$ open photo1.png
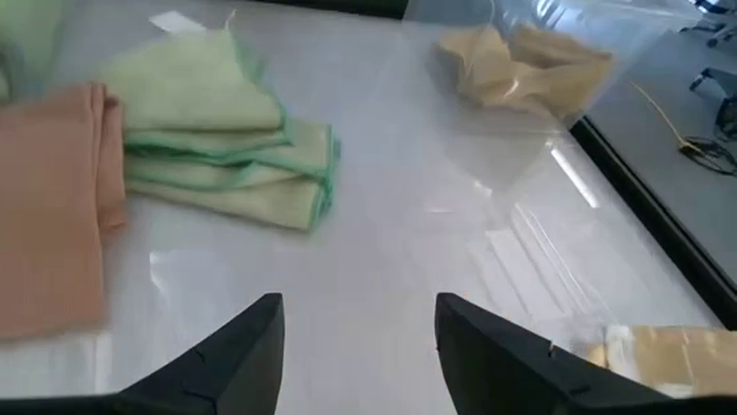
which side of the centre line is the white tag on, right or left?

left

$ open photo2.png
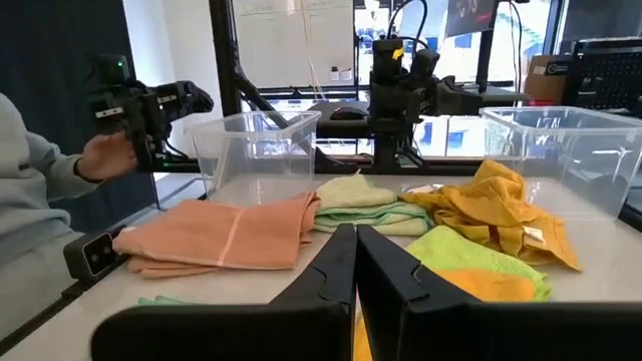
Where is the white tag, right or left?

right

